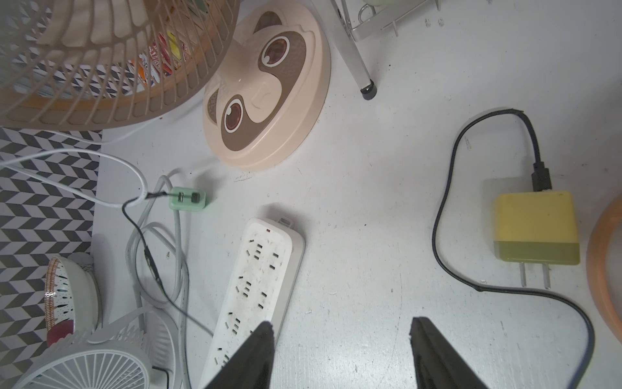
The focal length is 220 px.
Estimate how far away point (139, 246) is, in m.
0.389
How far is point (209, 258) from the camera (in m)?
0.305
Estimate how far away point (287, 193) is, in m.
0.259
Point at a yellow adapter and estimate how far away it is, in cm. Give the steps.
Position in the image: (536, 235)
Endpoints: (536, 192), (537, 262)
Span in the image = √((537 − 536)² + (262 − 192)²) = 70 px
Actual span ≈ 4.4 cm
Depth = focal length × actual span / span in the image = 220 × 4.4 / 70 = 13.8 cm
